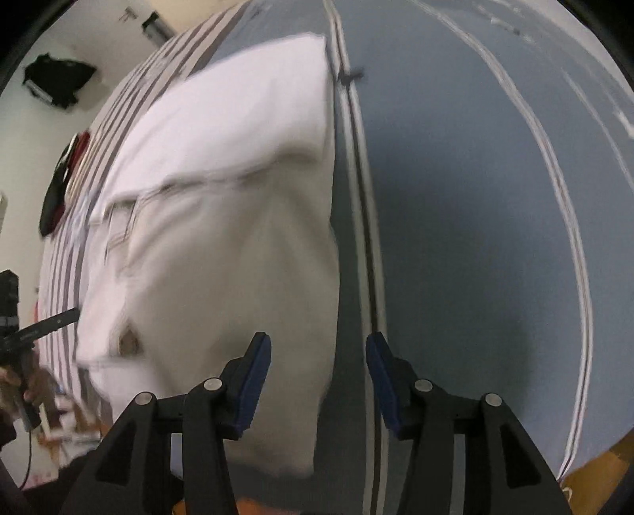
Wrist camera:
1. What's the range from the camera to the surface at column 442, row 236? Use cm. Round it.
16 centimeters
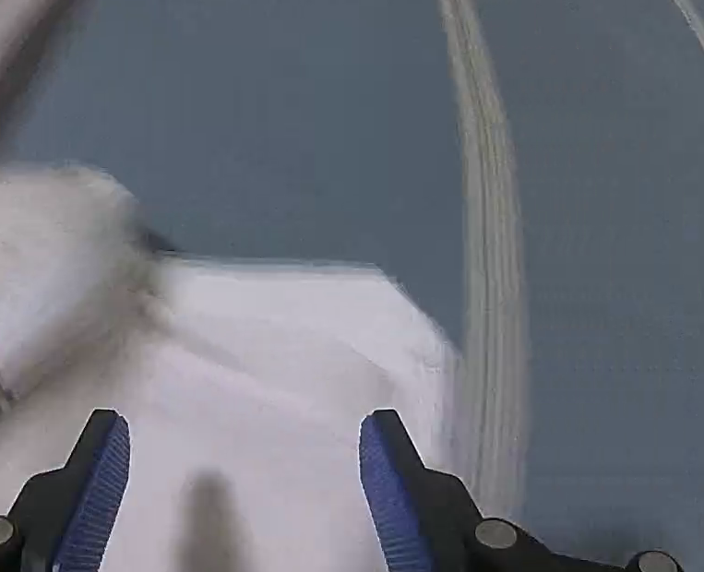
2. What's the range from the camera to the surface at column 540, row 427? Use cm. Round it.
19 centimeters
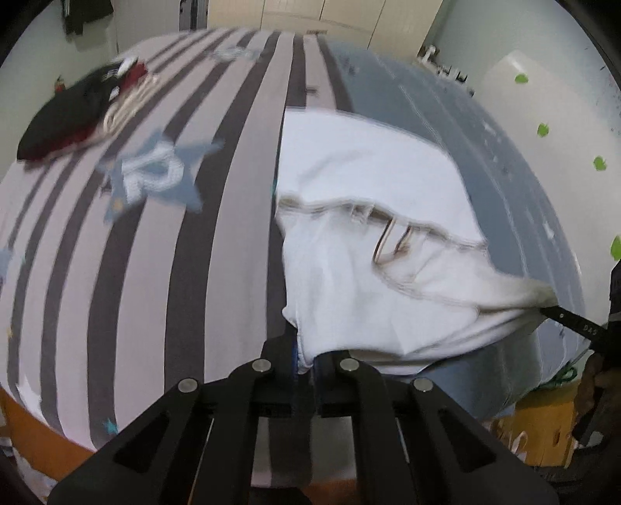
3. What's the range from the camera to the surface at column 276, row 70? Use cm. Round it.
51 centimeters
